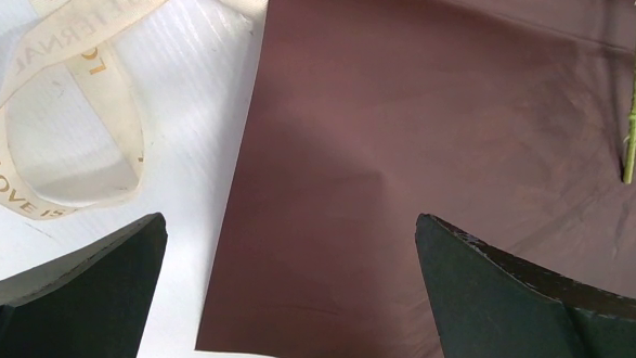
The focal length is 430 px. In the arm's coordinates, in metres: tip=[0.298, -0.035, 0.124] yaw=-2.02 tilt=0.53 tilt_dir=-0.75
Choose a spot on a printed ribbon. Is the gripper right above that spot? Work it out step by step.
Printed ribbon: pixel (78, 26)
Going straight down, the gripper lands at: (261, 135)
Error right in the picture ~ -0.088 m
Error up in the picture ~ 0.062 m
Picture right, in the arm's axes = (cos(yaw), sin(yaw)) = (cos(-2.02), sin(-2.02)) = (-0.434, -0.901)
Picture up, in the arm's axes = (-sin(yaw), cos(yaw)) = (0.901, -0.434)
Move = error right * picture right + error up * picture up = -0.088 * (-0.434, -0.901) + 0.062 * (0.901, -0.434) = (0.094, 0.052) m
New position = tip + move = (0.298, -0.035) + (0.094, 0.052) = (0.392, 0.017) m
Distance to move = sqrt(0.094**2 + 0.052**2) = 0.107 m
Lined up (within 0.02 m)? 0.107 >= 0.02, so no
